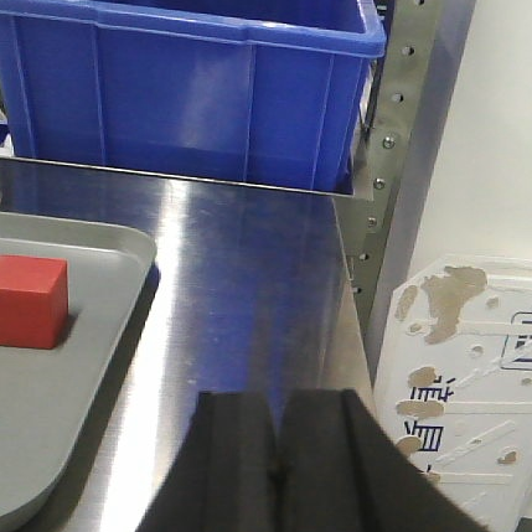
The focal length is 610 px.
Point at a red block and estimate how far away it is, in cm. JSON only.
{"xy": [22, 301], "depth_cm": 30.1}
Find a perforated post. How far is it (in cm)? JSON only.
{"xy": [401, 139], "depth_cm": 69.7}
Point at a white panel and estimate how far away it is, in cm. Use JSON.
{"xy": [500, 376], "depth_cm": 92.8}
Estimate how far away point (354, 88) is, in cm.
53.3
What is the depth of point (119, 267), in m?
0.401
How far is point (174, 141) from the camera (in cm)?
57.1
